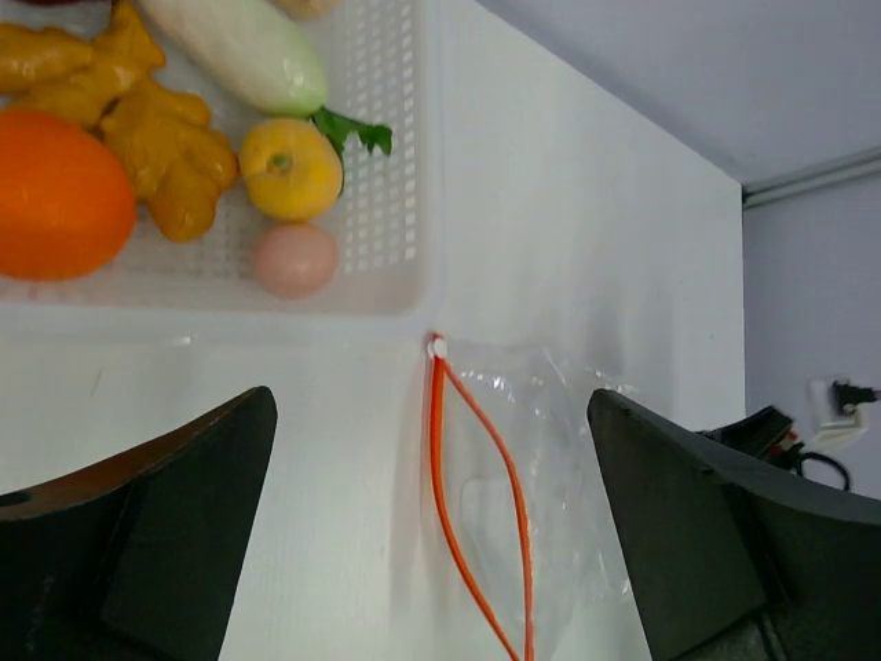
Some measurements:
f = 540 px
Along the tool's pointing axis, how far past the tip is the zipper at (438, 435)?
The axial distance from the jaws to the zipper at (438, 435) is 12.9 centimetres.
Side of the white radish at (236, 47) with respect to the end effector: left or right?
Relative to my fingers, the white radish at (236, 47) is on my left.
Give me the side offset to the yellow fruit at (291, 168), measured from the fingertips.
Taken left-right from the claw, the yellow fruit at (291, 168) is located 8.7 centimetres to the left.
Please estimate how far the white radish at (236, 47) lies ahead of the gripper tips along its pointing axis.
For the fingertips to be even with the white radish at (236, 47), the arm must advance 24.1 centimetres.
Along the gripper's pointing direction, how far is the fingertip plane from the yellow fruit at (291, 168)?
In the pointing direction, the distance still to close between the jaws and the yellow fruit at (291, 168) is 19.0 centimetres.
